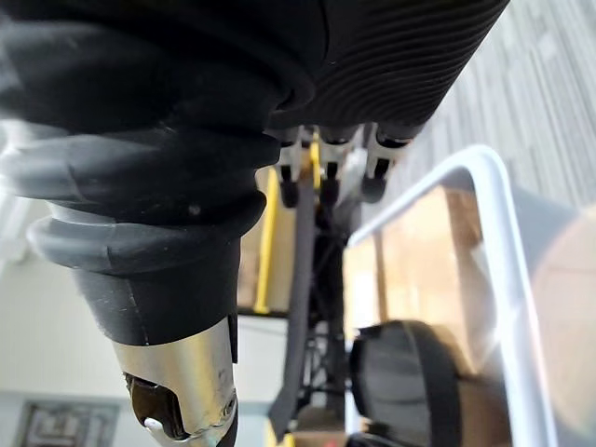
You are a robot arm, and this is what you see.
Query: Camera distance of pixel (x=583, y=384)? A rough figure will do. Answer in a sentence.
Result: Measured from the camera, pixel (x=583, y=384) is 331 mm away.
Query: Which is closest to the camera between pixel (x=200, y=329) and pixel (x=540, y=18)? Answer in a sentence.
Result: For pixel (x=200, y=329) versus pixel (x=540, y=18), closer to the camera is pixel (x=200, y=329).
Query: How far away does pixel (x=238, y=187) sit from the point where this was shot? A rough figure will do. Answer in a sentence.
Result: Pixel (x=238, y=187) is at a depth of 63 mm.
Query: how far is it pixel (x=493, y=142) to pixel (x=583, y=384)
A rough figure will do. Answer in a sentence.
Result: Measured in 3D, the distance from pixel (x=493, y=142) to pixel (x=583, y=384) is 822 mm.
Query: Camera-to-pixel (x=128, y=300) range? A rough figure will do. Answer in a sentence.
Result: From where the picture was taken, pixel (x=128, y=300) is about 62 mm away.
